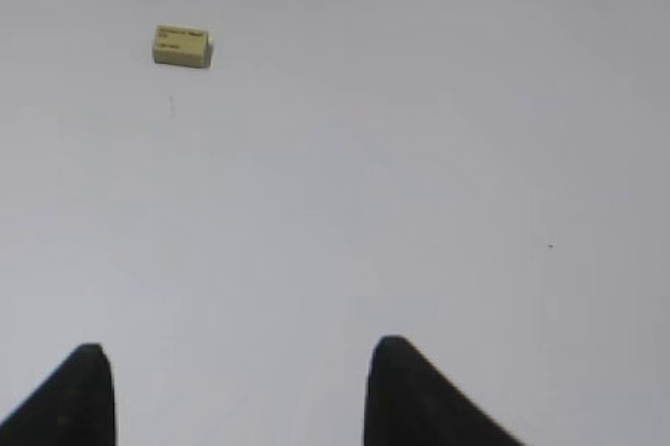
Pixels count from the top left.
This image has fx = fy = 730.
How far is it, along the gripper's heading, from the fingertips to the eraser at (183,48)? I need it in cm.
34.5 cm
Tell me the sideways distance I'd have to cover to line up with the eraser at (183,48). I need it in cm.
left 3.0 cm
